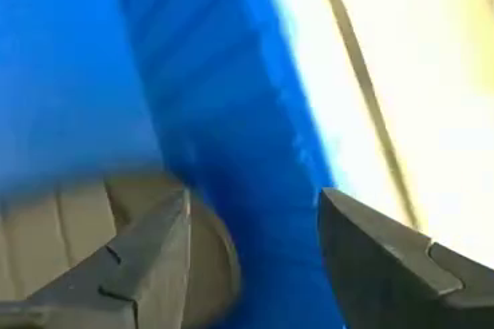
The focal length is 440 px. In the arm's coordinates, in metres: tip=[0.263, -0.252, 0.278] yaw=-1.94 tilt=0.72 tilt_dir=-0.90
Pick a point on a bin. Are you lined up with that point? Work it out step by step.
Bin: at (176, 12)
Going straight down, the gripper lands at: (100, 229)
Offset right in the image ≈ 0.026 m
Offset up in the image ≈ 0.145 m
Image right, in the arm's axes = (cos(yaw), sin(yaw)) = (cos(-1.94), sin(-1.94)) = (-0.361, -0.933)
Image up, in the arm's axes = (-sin(yaw), cos(yaw)) = (0.933, -0.361)
Move = offset right * image right + offset up * image up = 0.026 * (-0.361, -0.933) + 0.145 * (0.933, -0.361) = (0.126, -0.077) m
Target = tip + move = (0.263, -0.252) + (0.126, -0.077) = (0.389, -0.329) m
Length of the move = sqrt(0.126^2 + (-0.077)^2) = 0.148 m
Lined up (within 0.02 m)? 0.148 >= 0.02, so no
